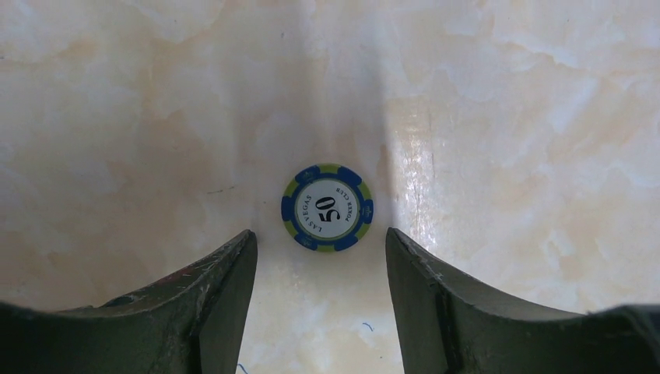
At which pixel can you see a poker chip, and how far away, in m? (327,207), 0.148 m
